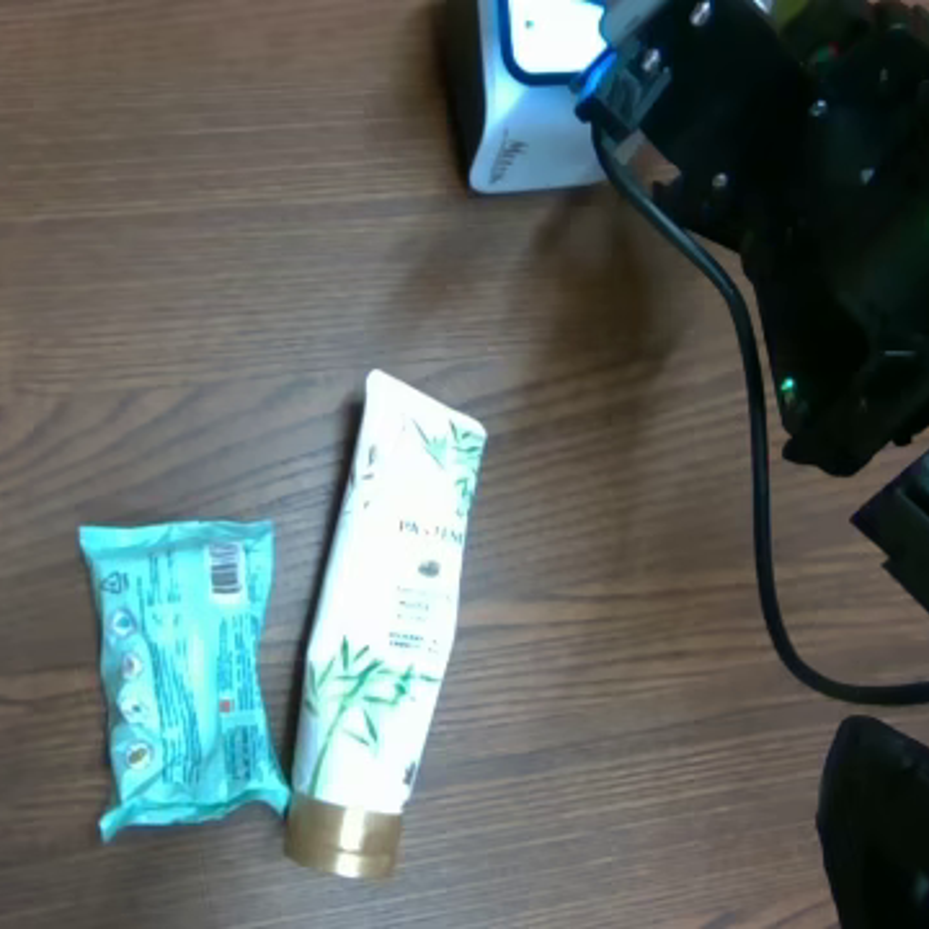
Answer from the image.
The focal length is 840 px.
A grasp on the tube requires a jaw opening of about 5.9 centimetres.
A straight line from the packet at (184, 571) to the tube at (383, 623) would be 9.0 centimetres long.
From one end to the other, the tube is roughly 20.3 centimetres.
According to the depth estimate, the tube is 36.2 centimetres from the camera.
